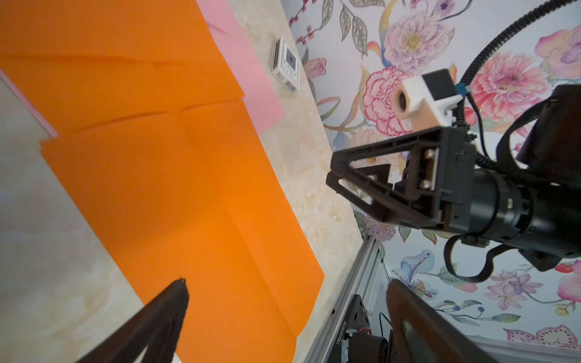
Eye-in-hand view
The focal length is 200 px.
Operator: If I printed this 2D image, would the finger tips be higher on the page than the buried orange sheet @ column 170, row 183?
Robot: no
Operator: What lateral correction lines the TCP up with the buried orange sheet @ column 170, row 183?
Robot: 11.3 centimetres to the left
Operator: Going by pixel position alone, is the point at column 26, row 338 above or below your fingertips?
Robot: below
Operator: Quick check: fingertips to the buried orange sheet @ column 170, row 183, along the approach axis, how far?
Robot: around 11.0 centimetres
